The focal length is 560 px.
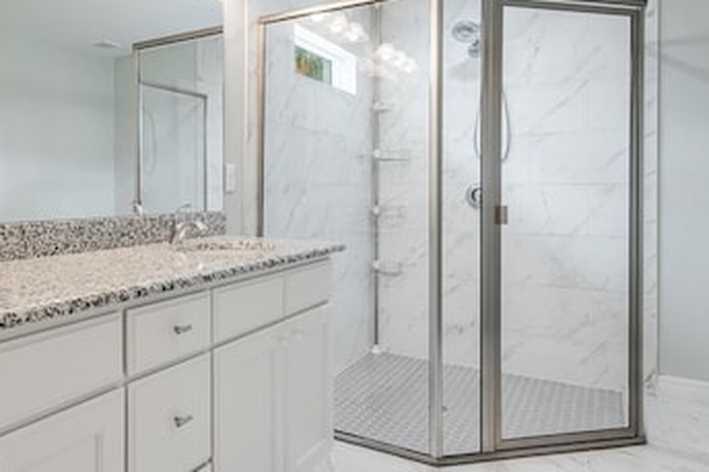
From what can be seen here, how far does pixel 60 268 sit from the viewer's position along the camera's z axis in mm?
1298

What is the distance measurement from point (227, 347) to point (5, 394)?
2.09 feet

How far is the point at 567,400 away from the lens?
9.91ft

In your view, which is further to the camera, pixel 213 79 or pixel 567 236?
pixel 567 236

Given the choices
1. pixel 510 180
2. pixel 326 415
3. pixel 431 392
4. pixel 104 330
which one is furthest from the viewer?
pixel 510 180

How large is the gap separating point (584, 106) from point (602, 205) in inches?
19.9

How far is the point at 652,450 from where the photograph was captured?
104 inches

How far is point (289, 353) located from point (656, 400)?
230 centimetres

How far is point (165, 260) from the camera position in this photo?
59.9 inches

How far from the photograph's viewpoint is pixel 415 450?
2407 millimetres

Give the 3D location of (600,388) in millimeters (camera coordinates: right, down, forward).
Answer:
(1142, 720, 3084)

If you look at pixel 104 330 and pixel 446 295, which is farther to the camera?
pixel 446 295

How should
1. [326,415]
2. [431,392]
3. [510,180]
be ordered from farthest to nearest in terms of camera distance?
[510,180] → [431,392] → [326,415]

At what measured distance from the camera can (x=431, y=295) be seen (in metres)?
2.43

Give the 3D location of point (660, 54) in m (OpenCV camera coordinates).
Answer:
(1.54, -0.96, 3.21)

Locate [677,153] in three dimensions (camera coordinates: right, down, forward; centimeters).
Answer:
(160, -44, 322)

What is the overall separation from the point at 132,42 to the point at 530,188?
2172 mm

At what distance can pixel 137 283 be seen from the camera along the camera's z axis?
109cm

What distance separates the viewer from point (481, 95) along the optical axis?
240 centimetres

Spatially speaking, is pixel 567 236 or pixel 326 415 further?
pixel 567 236

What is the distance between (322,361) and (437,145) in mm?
986

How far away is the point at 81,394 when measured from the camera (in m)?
0.98

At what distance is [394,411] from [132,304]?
186 cm
